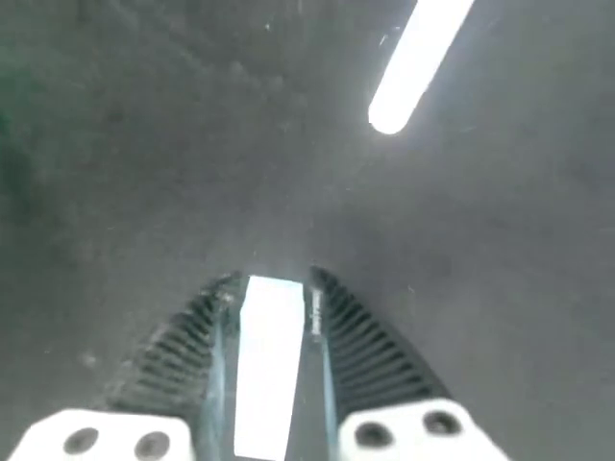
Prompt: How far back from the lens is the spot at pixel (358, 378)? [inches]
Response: 3.5 inches

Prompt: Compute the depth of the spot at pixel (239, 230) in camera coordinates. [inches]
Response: 6.3 inches

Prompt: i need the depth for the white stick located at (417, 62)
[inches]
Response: 5.4 inches

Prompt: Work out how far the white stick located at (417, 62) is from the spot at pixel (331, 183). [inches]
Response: 1.9 inches

